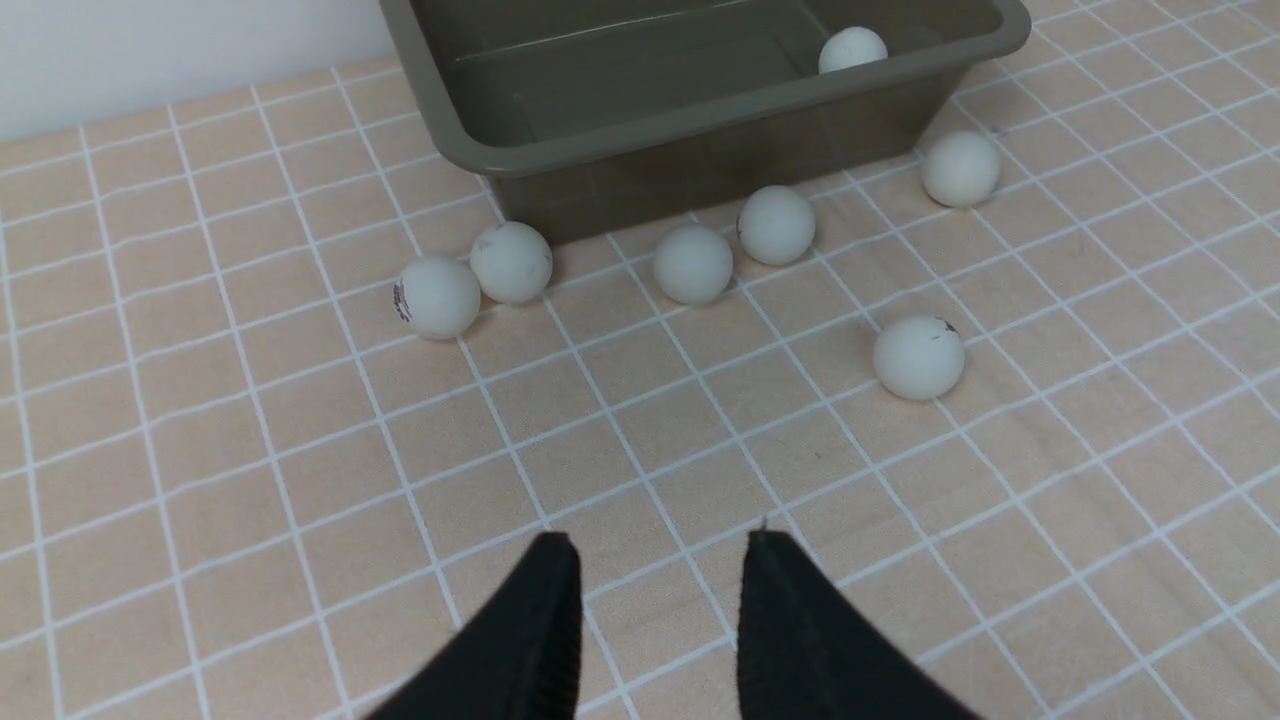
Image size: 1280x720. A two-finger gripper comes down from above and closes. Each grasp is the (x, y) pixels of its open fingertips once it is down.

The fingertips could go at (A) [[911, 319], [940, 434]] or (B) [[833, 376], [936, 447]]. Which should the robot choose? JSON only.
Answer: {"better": "A", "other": "slips"}

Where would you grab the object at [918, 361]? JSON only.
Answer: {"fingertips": [[848, 347], [973, 402]]}

